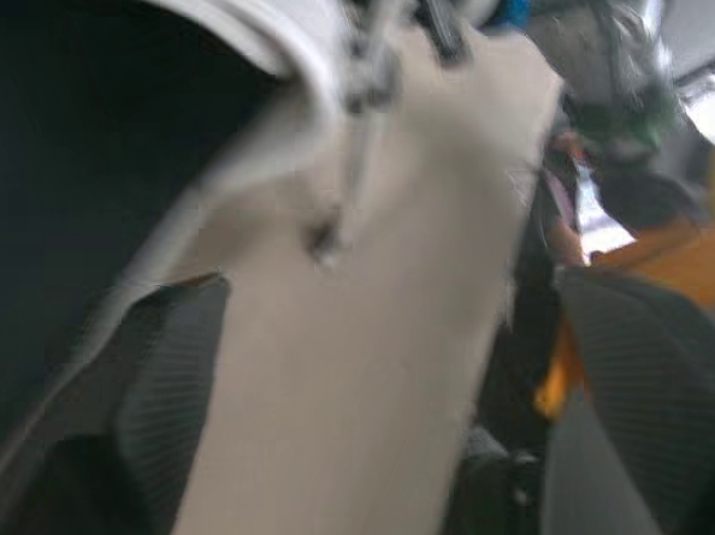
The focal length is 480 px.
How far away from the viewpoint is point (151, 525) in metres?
0.064

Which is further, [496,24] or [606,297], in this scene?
[496,24]

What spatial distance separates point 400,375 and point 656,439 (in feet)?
0.535

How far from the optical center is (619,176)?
1.121ft

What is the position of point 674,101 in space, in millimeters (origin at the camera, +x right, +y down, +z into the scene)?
(203, -106, 300)

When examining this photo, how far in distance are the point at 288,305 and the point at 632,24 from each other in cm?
24.0

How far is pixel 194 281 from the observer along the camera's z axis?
0.286 ft

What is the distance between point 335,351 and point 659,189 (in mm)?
271

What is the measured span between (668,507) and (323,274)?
16.8cm

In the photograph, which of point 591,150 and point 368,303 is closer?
point 368,303

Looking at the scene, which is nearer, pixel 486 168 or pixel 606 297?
pixel 606 297

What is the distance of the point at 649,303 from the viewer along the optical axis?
7.2 cm

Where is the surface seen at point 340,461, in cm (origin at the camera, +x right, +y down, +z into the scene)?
(-0.7, 7.5, 18.4)

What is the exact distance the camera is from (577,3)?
0.829 feet

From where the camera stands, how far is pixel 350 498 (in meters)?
0.180

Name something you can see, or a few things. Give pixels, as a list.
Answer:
- sole (76,135)

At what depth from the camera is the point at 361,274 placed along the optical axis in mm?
237

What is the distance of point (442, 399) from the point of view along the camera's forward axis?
237mm
